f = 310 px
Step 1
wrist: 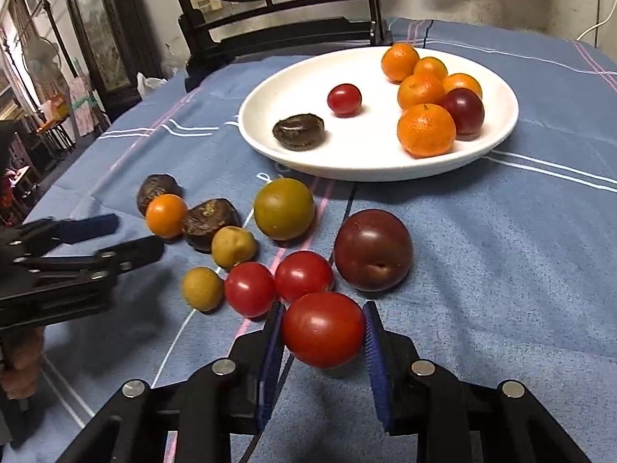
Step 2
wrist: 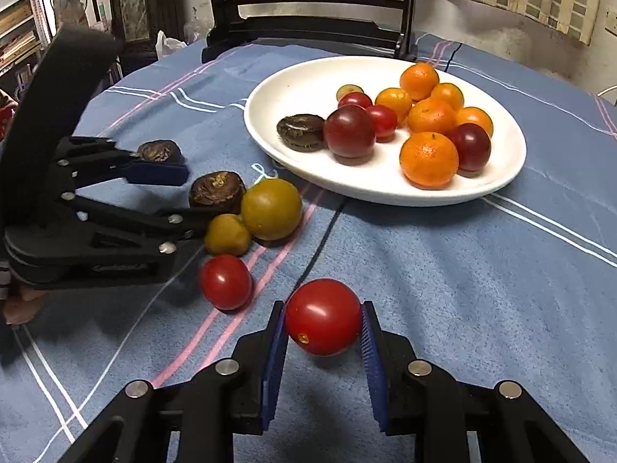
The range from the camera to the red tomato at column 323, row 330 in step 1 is 103 mm.
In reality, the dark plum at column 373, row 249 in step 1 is 39 mm wide.
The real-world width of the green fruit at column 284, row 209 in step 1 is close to 38 mm.
